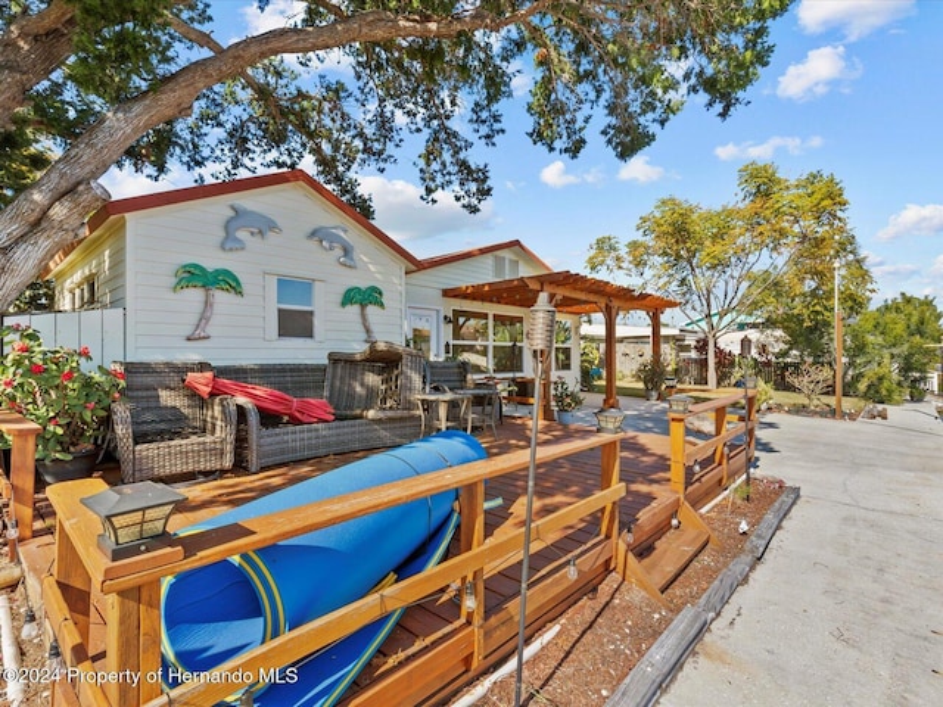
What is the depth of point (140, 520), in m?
1.032
